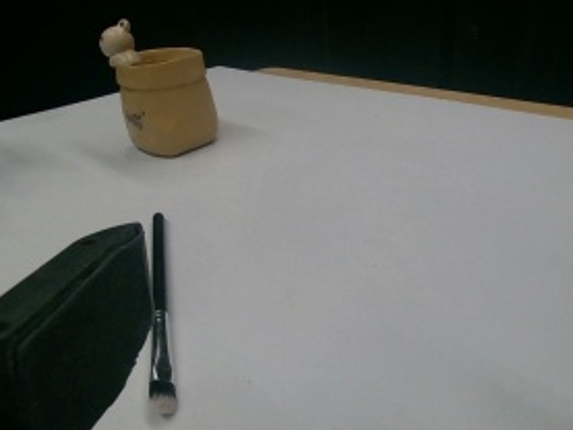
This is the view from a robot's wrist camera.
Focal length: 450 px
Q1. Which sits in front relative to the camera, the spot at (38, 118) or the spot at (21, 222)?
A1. the spot at (21, 222)

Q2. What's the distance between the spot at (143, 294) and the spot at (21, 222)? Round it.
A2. 27 centimetres

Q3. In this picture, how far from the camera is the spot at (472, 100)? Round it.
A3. 48 centimetres

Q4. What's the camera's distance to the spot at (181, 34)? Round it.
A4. 88 centimetres

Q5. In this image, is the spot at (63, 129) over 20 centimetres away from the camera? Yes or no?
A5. yes

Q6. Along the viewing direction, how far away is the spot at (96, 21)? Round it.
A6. 75 centimetres

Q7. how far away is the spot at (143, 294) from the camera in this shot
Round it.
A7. 9 centimetres

